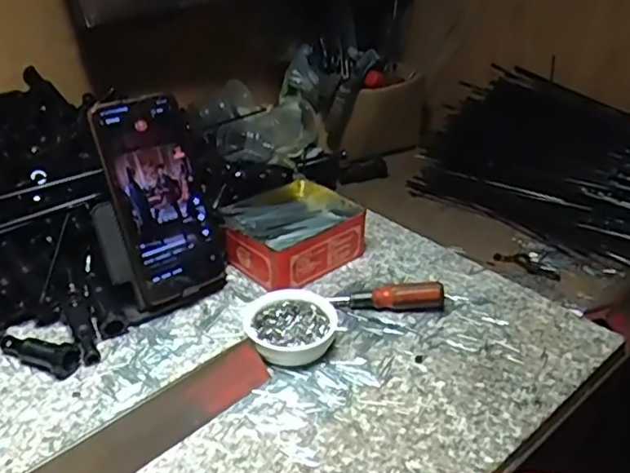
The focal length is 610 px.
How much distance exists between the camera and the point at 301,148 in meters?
0.857

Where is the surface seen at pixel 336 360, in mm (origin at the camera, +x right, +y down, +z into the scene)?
(17, 99, 486)

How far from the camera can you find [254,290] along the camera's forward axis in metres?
0.568

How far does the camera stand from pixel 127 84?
2.414 ft

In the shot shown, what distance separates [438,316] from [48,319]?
334mm

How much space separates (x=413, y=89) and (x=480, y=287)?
426 millimetres

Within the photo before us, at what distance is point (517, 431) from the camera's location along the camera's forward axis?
0.426 metres

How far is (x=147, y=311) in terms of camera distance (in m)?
0.523

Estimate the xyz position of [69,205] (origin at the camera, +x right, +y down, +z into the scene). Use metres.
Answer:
(-0.211, -0.026, 0.526)

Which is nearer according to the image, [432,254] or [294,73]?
[432,254]

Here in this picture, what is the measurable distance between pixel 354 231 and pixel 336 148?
10.88 inches

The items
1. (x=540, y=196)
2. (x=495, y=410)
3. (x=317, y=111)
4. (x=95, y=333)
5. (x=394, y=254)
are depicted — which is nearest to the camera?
(x=495, y=410)

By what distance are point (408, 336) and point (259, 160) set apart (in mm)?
360

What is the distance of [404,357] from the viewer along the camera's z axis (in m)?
0.489

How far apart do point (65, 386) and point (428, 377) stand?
0.902ft

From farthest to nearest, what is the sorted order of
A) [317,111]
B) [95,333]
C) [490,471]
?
[317,111] > [95,333] > [490,471]

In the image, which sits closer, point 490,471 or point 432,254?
point 490,471

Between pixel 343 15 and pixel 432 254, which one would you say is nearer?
pixel 432 254

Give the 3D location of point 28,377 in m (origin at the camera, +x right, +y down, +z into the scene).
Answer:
(-0.219, 0.108, 0.467)

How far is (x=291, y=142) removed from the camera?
0.851m

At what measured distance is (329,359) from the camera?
0.485 m

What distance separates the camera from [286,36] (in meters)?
0.851

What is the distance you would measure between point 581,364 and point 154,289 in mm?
354
